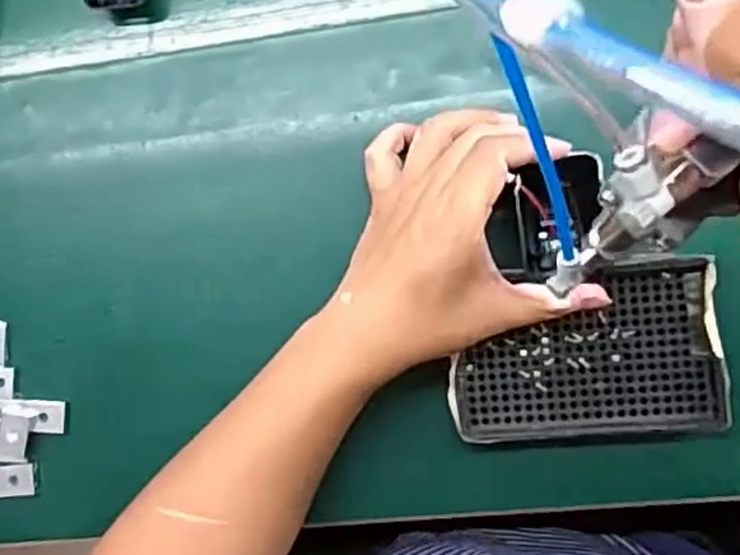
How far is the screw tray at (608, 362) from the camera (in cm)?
42.8
